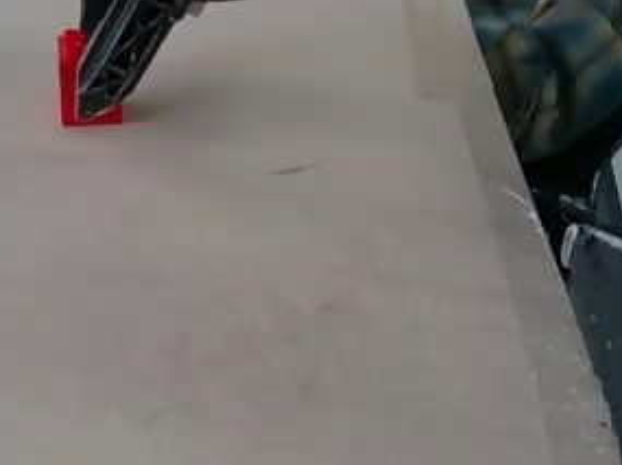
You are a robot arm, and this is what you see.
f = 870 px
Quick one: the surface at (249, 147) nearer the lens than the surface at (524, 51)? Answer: yes
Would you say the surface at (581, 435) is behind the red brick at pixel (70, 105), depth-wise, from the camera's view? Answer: no
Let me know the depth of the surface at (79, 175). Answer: approximately 14.3 inches
